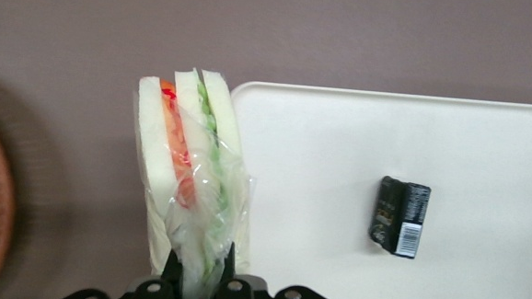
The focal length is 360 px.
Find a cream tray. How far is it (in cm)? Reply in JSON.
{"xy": [319, 190], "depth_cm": 39.2}
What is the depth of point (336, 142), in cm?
39.0
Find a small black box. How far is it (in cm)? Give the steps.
Location: (399, 216)
Edge pixels: (390, 252), (406, 182)
Apparent size = √((406 − 390)² + (252 − 182)²) = 72 px
True size ≈ 7.0 cm
Depth = focal length × true size / apparent size = 360 × 7.0 / 72 = 35.0 cm
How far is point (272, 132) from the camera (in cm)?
38.6
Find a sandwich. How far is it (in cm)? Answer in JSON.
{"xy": [190, 163], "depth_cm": 16.2}
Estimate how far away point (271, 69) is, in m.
0.387
